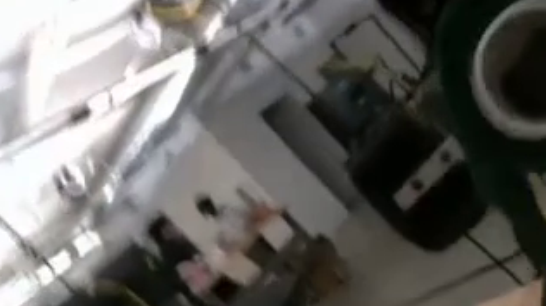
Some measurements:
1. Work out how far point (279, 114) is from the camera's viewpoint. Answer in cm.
533.3 cm
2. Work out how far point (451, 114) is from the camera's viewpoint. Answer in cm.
12.8 cm
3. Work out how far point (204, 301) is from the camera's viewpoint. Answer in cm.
294.4 cm
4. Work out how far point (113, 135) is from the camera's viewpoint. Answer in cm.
481.7 cm
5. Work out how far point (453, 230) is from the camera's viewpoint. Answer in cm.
26.6 cm
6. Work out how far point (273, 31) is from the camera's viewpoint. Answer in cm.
507.1 cm
